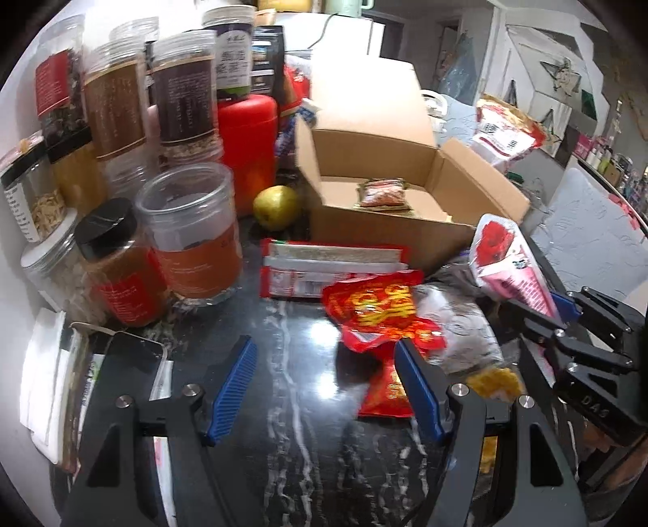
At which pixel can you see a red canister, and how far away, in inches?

247,138, 9.3in

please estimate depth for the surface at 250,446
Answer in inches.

5.7in

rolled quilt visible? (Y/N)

N

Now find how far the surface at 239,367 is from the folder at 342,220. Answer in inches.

I can't find the folder in this picture.

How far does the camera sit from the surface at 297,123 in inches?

10.5in

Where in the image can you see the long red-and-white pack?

332,268

